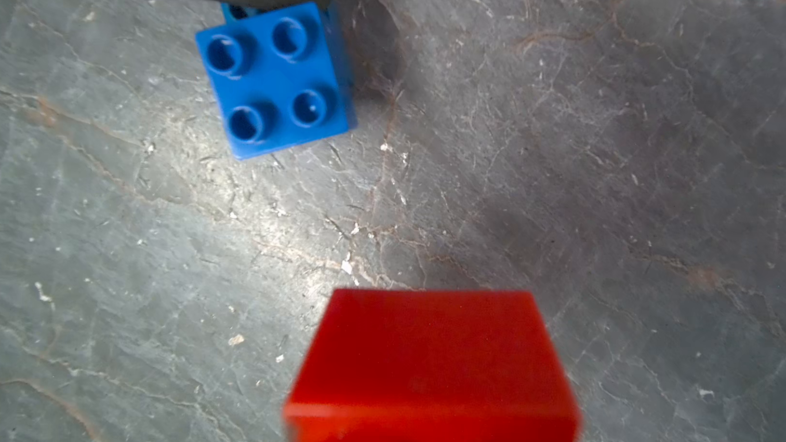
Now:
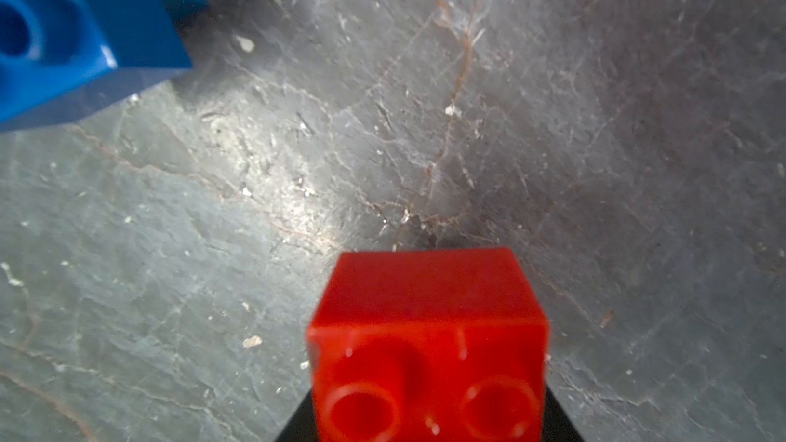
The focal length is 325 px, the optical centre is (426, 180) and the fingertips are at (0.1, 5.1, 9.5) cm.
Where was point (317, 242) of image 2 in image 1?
[288, 252]
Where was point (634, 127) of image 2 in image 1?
[520, 153]
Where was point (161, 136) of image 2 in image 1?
[169, 176]
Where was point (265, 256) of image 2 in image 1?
[247, 266]
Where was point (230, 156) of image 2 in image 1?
[220, 188]
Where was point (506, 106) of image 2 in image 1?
[424, 142]
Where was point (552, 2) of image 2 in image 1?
[449, 69]
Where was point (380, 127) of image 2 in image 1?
[333, 161]
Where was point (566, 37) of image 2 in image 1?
[462, 93]
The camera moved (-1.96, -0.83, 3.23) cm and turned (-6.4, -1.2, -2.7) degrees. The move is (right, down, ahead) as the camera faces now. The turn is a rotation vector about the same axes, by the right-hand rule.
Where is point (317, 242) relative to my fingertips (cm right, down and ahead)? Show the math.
Match in image 1: (288, 252)
Lens distortion: small
With the camera's turn undone = (288, 252) rotated by (6.4, 1.2, 2.7) degrees = (296, 208)
Shift in y = 208 − 242 = -34 px
Pixels from centre = 208 − 180 = 28 px
Depth = (focal length × move down − pixels from centre × move ahead) / shift = (325 × (-0.83) − 28 × 3.23) / (-34) = (-269.75 − 90.44) / (-34) = -360.19 / (-34) = 10.6 cm
Right of the camera = (x − centre x) × depth / focal length = (317 − 426) × 10.6 / 325 = -3.6 cm
Down from the camera = (y − centre y) × depth / focal length = (242 − 180) × 10.6 / 325 = 2.0 cm
Offset = (right, down, depth) − fingertips = (-3.6, 2.0, 10.6) − (0.1, 5.1, 9.5) = (-3.7, -3.1, 1.1) cm
Between the fingers? no
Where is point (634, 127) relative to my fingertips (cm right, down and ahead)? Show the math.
Match in image 1: (520, 153)
Lens distortion: small
With the camera's turn undone = (520, 153) rotated by (6.4, 1.2, 2.7) degrees = (531, 120)
Shift in x = 531 − 634 = -103 px
Pixels from centre = 531 − 426 = 105 px
Depth = (focal length × move right − pixels from centre × move ahead) / shift = (325 × (-1.96) − 105 × 3.23) / (-103) = (-637 − 339.15) / (-103) = -976.15 / (-103) = 9.5 cm
Right of the camera = (x − centre x) × depth / focal length = (634 − 426) × 9.5 / 325 = 6.1 cm
Down from the camera = (y − centre y) × depth / focal length = (127 − 180) × 9.5 / 325 = -1.5 cm
Offset = (right, down, depth) − fingertips = (6.1, -1.5, 9.5) − (0.1, 5.1, 9.5) = (6.0, -6.6, 0.0) cm
Between the fingers? no
